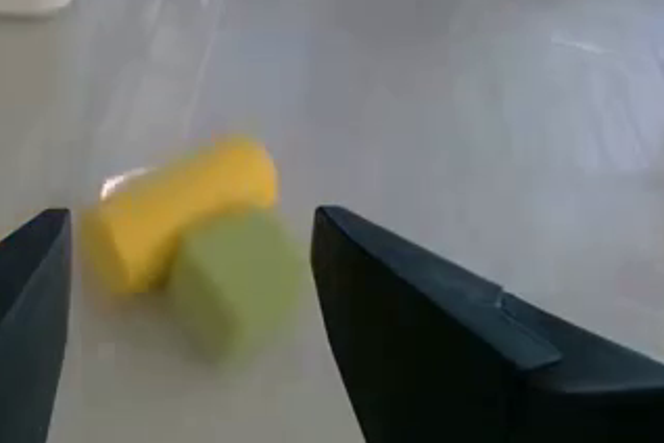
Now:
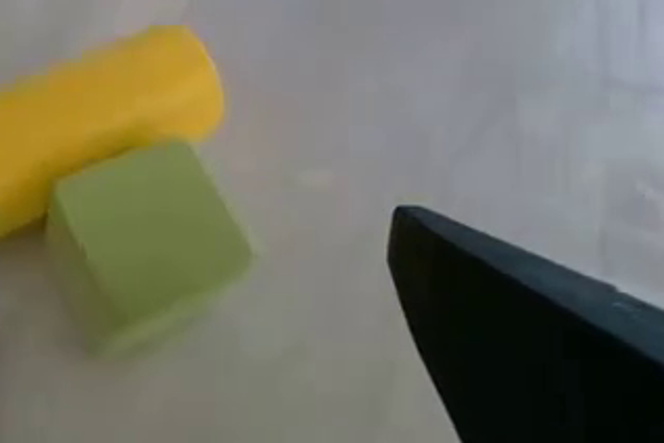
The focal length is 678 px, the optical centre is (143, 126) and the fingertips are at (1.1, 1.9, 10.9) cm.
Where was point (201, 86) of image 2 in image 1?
[265, 172]
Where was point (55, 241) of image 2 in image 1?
[178, 285]
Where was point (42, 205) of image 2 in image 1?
[167, 263]
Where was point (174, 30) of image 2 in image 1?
[238, 135]
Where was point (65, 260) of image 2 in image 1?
[188, 298]
